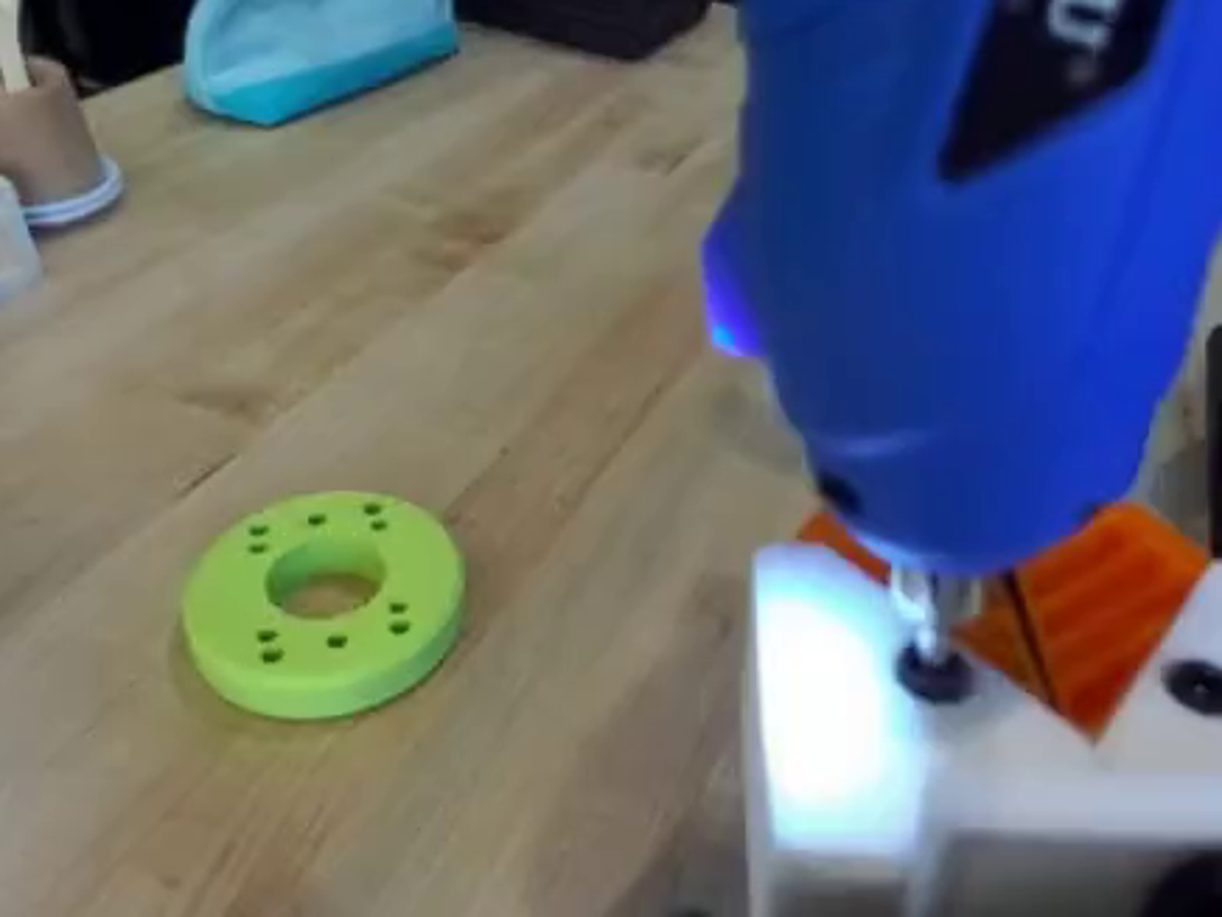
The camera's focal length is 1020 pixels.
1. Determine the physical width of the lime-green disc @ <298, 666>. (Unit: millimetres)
Around 86 mm.
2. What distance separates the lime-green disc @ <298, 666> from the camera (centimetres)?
Around 31 cm.
